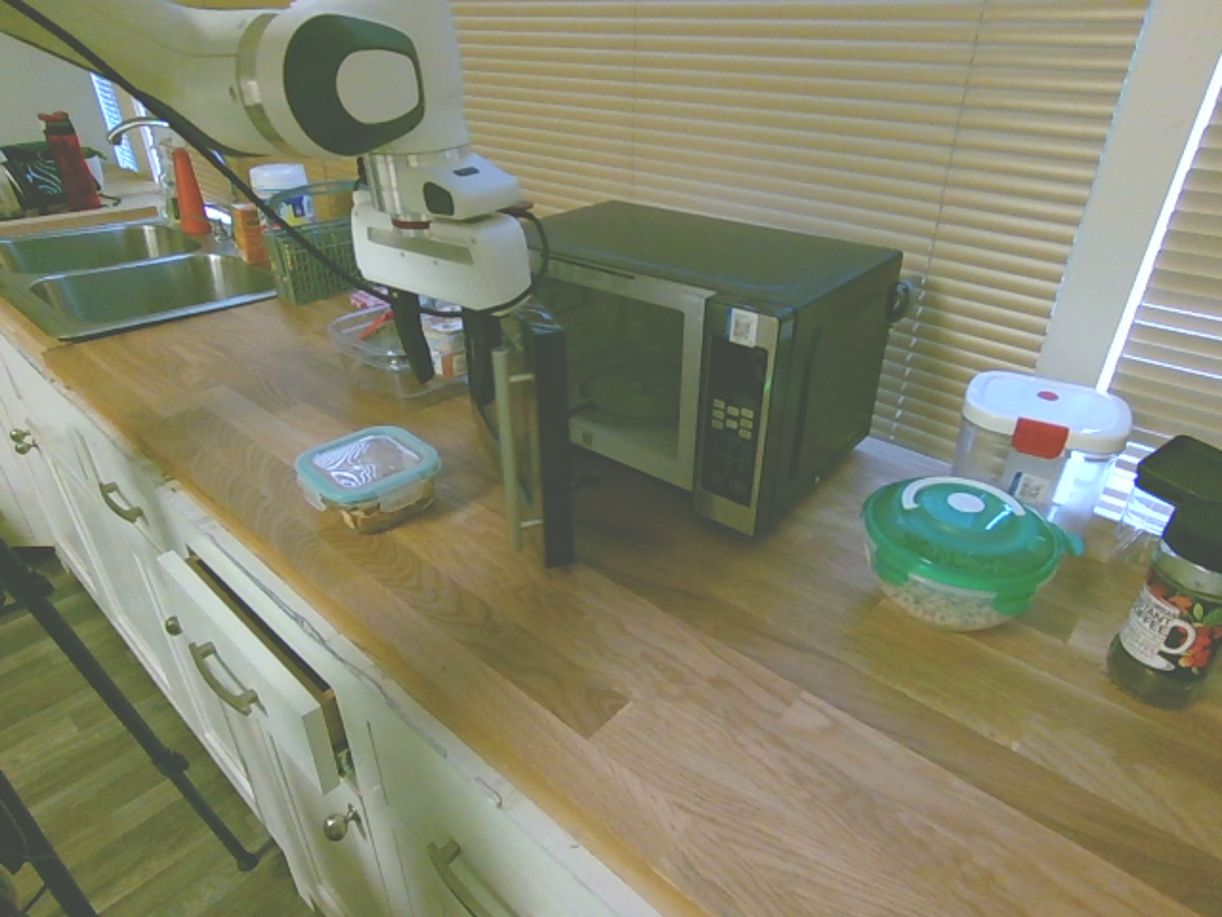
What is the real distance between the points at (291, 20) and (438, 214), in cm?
15.5
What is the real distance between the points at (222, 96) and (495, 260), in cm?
20.9
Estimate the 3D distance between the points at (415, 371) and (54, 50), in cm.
35.5
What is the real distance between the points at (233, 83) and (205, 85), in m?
0.031
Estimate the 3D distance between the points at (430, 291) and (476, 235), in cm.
9.6
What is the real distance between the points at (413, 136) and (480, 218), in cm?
7.6
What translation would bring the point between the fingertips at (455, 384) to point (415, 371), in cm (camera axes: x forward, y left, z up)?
1.2, 4.2, 1.4
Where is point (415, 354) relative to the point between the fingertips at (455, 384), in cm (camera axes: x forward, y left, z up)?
0.2, 3.9, 3.0
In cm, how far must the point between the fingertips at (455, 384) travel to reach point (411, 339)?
5.9
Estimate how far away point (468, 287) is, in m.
0.616
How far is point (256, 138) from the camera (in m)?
0.518
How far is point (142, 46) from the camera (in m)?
0.488
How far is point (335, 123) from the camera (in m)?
0.489
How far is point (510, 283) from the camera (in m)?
0.602
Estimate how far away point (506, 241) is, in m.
0.591
